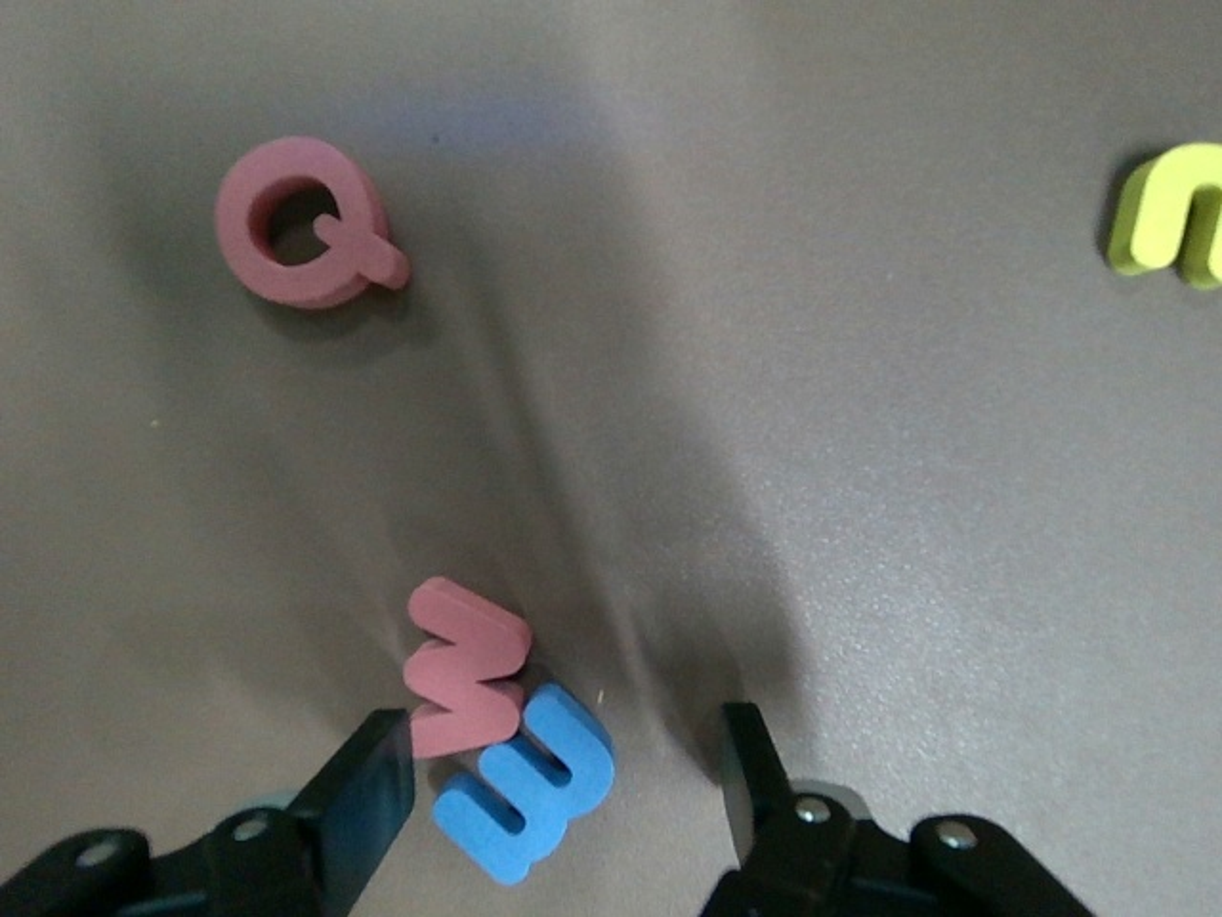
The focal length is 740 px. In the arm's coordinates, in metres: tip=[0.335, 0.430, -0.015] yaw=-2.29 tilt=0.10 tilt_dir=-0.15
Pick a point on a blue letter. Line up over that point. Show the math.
Blue letter: pixel (526, 784)
Spot straight below the gripper: (566, 730)
Gap right in the image ≈ -0.007 m
Gap up in the image ≈ -0.005 m
Image right, in the arm's axes = (cos(yaw), sin(yaw)) = (cos(-2.29), sin(-2.29)) = (-0.659, -0.752)
Image up, in the arm's axes = (-sin(yaw), cos(yaw)) = (0.752, -0.659)
Move = gap right × image right + gap up × image up = -0.007 × (-0.659, -0.752) + (-0.005) × (0.752, -0.659) = (0.001, 0.009) m
New position = tip + move = (0.335, 0.430) + (0.001, 0.009) = (0.336, 0.439) m
Distance to move = √(0.001² + 0.009²) = 0.009 m
Lined up already (within 0.02 m)? 0.009 < 0.02, so yes
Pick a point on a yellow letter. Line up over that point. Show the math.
Yellow letter: pixel (1177, 213)
Spot straight below the gripper: (566, 730)
Gap right in the image ≈ 0.120 m
Gap up in the image ≈ 0.106 m
Image right, in the arm's axes = (cos(yaw), sin(yaw)) = (cos(-2.29), sin(-2.29)) = (-0.659, -0.752)
Image up, in the arm's axes = (-sin(yaw), cos(yaw)) = (0.752, -0.659)
Move = gap right × image right + gap up × image up = 0.120 × (-0.659, -0.752) + 0.106 × (0.752, -0.659) = (0.001, -0.160) m
New position = tip + move = (0.335, 0.430) + (0.001, -0.160) = (0.336, 0.270) m
Distance to move = √(0.001² + (-0.160)²) = 0.160 m
Lined up already (within 0.02 m)? 0.160 ≥ 0.02, so no
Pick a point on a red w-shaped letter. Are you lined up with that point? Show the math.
Red w-shaped letter: pixel (463, 667)
Spot straight below the gripper: (566, 730)
Gap right in the image ≈ -0.019 m
Gap up in the image ≈ 0.020 m
Image right, in the arm's axes = (cos(yaw), sin(yaw)) = (cos(-2.29), sin(-2.29)) = (-0.659, -0.752)
Image up, in the arm's axes = (-sin(yaw), cos(yaw)) = (0.752, -0.659)
Move = gap right × image right + gap up × image up = -0.019 × (-0.659, -0.752) + 0.020 × (0.752, -0.659) = (0.028, 0.001) m
New position = tip + move = (0.335, 0.430) + (0.028, 0.001) = (0.363, 0.431) m
Distance to move = √(0.028² + 0.001²) = 0.028 m
Lined up (within 0.02 m)? 0.028 ≥ 0.02, so no
